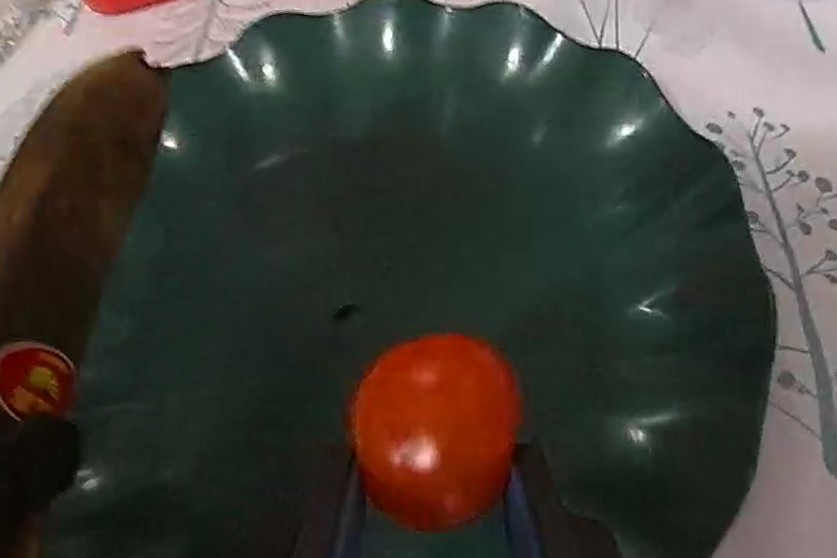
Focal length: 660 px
If this photo were flipped top to bottom, would the banana appear to the right or left of the red tomato located at (435, 429)? Answer in JSON.
Answer:
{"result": "left"}
To start with the rightmost of the two items in the image, which should the arm pick up, the banana or the red tomato located at (435, 429)? Answer in JSON.
Answer:
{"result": "the red tomato"}
If this photo were turned upside down, which would then appear lower in it: the red tomato located at (435, 429) or the banana? Answer in JSON.
Answer:
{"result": "the banana"}
